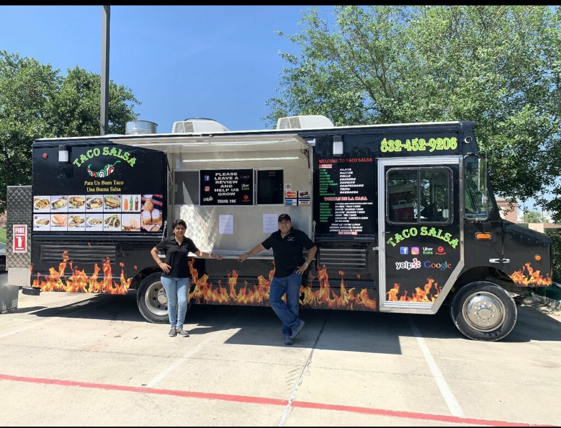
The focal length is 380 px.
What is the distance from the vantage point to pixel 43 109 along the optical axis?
10.6 metres

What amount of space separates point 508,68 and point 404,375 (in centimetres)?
712

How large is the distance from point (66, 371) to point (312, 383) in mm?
2895

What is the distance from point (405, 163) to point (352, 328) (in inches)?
109

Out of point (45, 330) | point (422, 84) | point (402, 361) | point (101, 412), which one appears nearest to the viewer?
point (101, 412)

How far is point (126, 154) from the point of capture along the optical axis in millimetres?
6418

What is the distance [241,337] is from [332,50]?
8.31 m

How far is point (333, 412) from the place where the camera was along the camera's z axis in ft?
11.4

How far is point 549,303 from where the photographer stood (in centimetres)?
763

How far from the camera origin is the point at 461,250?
539 centimetres

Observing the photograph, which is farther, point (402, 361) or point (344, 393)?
point (402, 361)

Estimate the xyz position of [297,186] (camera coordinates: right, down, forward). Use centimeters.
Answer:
(29, -46, 627)

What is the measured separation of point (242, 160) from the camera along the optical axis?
6.44 metres

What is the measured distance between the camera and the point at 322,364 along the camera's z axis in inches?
184

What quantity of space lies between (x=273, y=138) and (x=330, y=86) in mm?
5701

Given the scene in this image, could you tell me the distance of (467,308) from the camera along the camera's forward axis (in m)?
5.53

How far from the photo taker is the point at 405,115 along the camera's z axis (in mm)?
8477

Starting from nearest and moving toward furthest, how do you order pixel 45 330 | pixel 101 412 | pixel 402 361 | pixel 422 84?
pixel 101 412
pixel 402 361
pixel 45 330
pixel 422 84

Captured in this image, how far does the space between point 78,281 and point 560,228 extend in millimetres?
11116

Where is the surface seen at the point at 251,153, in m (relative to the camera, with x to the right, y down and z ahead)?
(-0.49, -1.04, 6.42)

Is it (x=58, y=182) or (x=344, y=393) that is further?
(x=58, y=182)

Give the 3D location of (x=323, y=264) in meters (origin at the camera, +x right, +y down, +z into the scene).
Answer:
(0.66, 0.77, 5.75)

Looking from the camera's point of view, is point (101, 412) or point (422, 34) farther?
point (422, 34)
